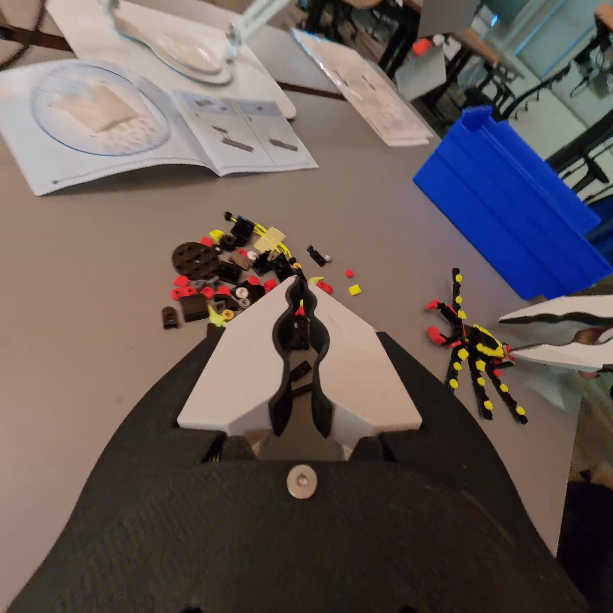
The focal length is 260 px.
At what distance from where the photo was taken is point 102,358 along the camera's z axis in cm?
14.0

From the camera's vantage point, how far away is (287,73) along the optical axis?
1.287 feet

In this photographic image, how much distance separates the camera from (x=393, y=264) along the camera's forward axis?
299 mm

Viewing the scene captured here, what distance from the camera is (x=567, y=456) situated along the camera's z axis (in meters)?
0.284

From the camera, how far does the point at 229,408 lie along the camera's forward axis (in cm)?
6.8

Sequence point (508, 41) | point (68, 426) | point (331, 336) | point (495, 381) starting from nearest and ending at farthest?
1. point (331, 336)
2. point (68, 426)
3. point (495, 381)
4. point (508, 41)

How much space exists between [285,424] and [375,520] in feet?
0.395

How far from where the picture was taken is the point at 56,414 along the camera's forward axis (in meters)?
0.123

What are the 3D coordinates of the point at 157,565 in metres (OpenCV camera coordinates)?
(-0.023, 0.040, 0.040)

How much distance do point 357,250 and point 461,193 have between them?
0.234m

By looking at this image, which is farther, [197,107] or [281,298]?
[197,107]

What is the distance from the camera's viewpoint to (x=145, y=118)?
20.0 centimetres

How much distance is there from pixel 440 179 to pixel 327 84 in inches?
10.17

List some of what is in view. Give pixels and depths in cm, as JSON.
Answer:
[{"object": "blue bin", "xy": [517, 212], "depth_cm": 35.4}, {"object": "open booklet", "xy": [132, 132], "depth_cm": 19.0}]

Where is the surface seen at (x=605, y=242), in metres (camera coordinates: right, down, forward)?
(1.605, -0.345, 1.381)

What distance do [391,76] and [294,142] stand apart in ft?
11.071

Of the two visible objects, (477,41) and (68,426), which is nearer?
(68,426)

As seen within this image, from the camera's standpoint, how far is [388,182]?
1.265 feet
